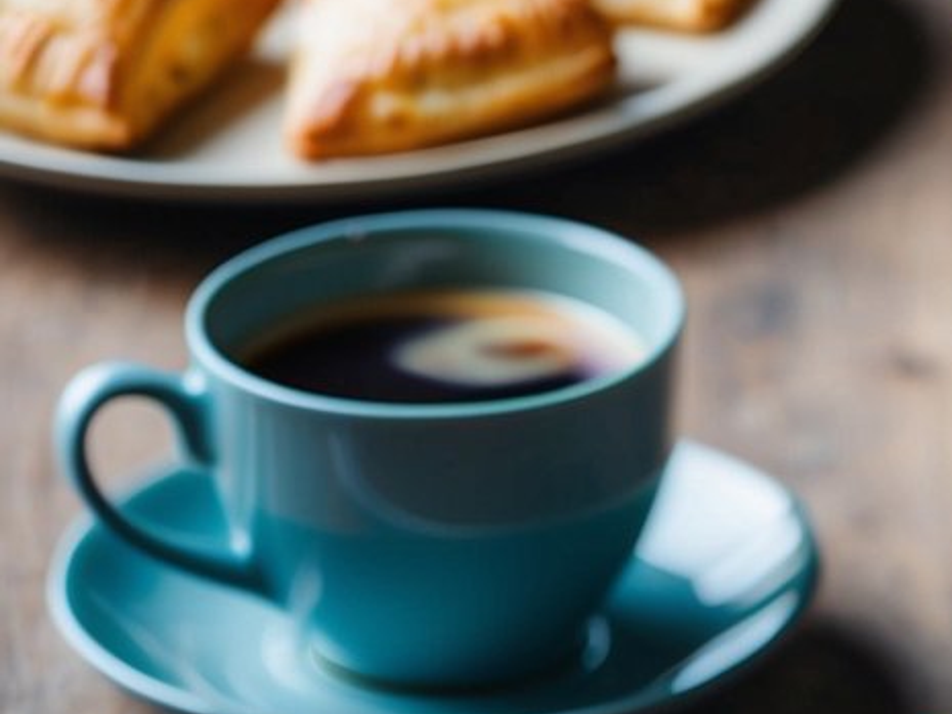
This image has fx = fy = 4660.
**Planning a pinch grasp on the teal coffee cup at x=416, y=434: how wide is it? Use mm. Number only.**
102

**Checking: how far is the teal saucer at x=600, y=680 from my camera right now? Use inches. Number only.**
40.0

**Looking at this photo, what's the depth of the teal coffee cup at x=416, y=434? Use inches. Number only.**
38.0

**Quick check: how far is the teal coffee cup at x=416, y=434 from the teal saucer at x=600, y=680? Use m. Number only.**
0.082

